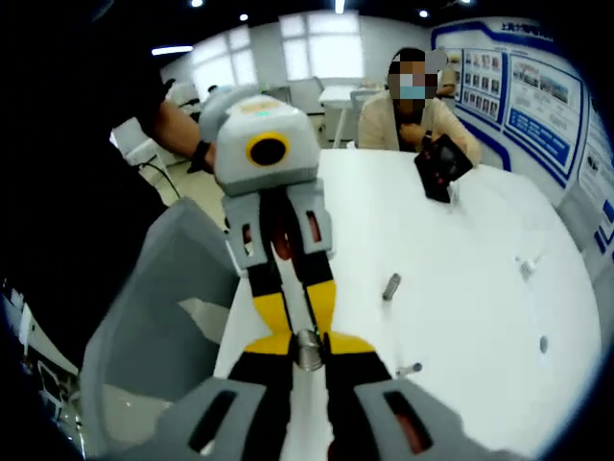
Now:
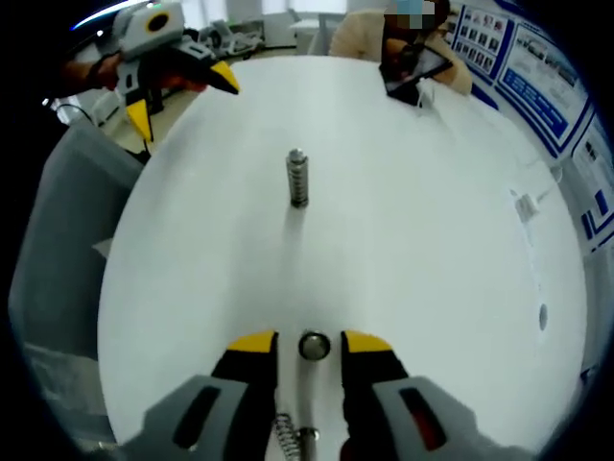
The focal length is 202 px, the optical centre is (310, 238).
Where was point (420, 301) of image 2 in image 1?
[452, 345]
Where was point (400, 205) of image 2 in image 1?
[440, 292]
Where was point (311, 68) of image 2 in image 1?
[364, 168]
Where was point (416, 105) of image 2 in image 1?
[447, 202]
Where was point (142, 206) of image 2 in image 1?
hidden
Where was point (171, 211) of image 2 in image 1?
[294, 299]
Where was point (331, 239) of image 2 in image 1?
[405, 317]
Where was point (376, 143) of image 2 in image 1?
[423, 248]
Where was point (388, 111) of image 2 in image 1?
[427, 215]
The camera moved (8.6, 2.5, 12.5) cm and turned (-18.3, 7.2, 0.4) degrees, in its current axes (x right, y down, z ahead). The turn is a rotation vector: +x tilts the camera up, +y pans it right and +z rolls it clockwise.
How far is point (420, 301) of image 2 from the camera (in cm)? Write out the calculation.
Same point in image 1: (452, 345)
Lens distortion: too large to triangulate
Depth by eye: about 14.3 cm
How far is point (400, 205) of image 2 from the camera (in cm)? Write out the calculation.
Same point in image 1: (440, 292)
Lens distortion: too large to triangulate
Depth by eye: about 18.1 cm
